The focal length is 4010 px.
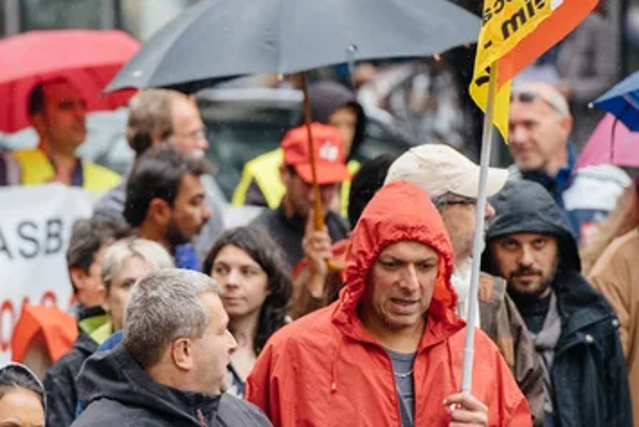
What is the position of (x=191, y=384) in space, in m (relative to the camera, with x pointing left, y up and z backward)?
(0.34, -0.45, -10.64)

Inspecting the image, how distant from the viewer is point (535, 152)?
59.2 feet

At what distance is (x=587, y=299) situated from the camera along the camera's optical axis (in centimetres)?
1415

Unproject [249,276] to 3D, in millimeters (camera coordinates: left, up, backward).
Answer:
(240, -215, -13709)

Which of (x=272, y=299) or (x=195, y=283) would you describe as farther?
(x=272, y=299)

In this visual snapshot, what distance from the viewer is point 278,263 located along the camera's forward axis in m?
13.8

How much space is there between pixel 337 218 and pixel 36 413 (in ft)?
25.6

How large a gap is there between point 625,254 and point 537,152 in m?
2.37

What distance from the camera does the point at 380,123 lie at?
26.1 metres

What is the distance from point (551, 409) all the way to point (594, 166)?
4.78m

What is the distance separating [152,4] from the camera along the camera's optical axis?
3748 centimetres

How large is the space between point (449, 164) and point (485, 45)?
1.75m

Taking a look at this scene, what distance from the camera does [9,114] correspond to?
21.7m

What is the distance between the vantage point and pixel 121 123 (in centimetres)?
2495

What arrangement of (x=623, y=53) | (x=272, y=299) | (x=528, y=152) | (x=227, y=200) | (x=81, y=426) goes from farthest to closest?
(x=623, y=53) → (x=227, y=200) → (x=528, y=152) → (x=272, y=299) → (x=81, y=426)

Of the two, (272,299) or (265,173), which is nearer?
(272,299)

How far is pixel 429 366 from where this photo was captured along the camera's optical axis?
1159cm

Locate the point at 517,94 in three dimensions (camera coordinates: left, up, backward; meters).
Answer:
(-0.92, 0.55, -18.63)

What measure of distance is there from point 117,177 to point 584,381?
22.7 ft

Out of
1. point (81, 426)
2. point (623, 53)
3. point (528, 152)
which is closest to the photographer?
point (81, 426)

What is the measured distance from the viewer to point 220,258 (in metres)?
13.8

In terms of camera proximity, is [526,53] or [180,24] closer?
[526,53]

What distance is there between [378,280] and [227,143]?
13515mm
